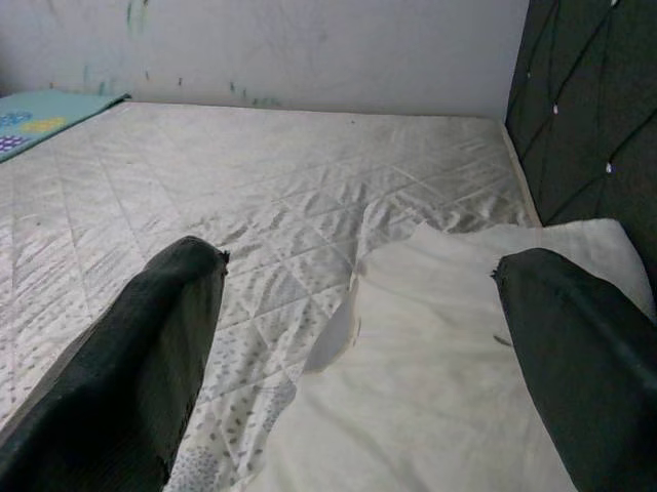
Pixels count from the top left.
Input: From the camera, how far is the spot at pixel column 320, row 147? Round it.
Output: 1.05 m
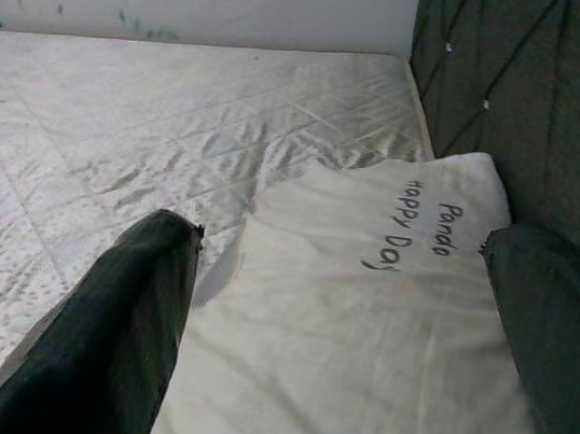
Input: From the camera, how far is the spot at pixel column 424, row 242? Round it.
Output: 0.39 m
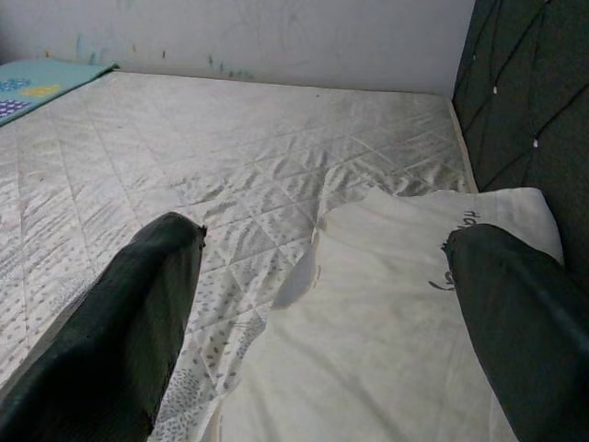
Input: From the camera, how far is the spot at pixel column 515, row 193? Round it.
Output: 0.49 m
